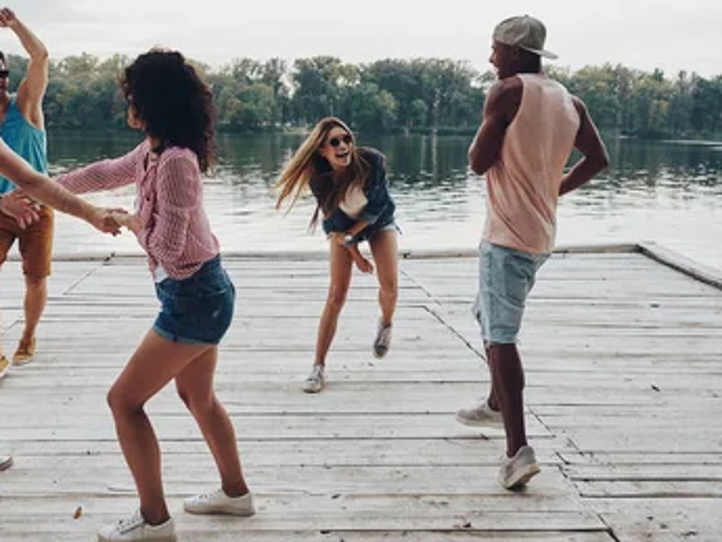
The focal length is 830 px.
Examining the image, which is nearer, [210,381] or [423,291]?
[210,381]

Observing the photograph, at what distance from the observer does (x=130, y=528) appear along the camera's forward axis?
9.52ft

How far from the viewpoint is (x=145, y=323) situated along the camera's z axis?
6.09 meters

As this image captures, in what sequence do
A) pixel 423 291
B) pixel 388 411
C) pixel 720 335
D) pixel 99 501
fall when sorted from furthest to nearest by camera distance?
pixel 423 291 > pixel 720 335 > pixel 388 411 > pixel 99 501

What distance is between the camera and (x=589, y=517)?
3309mm

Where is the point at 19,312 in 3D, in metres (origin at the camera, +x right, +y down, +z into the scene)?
(-2.63, 0.33, 6.30)

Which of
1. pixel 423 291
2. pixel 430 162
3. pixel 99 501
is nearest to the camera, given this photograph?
pixel 99 501

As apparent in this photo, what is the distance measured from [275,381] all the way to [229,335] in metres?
1.11

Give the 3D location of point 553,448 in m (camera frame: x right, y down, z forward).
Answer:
(0.88, 0.82, 4.02)

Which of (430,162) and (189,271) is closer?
(189,271)

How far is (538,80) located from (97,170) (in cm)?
180

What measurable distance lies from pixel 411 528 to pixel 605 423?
1594 mm

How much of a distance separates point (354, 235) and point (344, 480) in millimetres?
1679

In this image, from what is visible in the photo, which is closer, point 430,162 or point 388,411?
point 388,411

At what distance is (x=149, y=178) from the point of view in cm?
268

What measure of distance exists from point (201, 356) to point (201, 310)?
0.24 metres

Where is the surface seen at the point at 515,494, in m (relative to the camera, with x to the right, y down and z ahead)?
(0.61, 0.89, 3.48)

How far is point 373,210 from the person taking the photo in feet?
15.7

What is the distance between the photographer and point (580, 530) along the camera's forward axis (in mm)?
3203

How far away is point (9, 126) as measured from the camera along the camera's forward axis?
4.83 m

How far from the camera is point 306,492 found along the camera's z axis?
11.2 feet

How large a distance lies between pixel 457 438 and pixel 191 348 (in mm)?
1727

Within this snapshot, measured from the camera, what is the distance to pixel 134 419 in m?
2.81
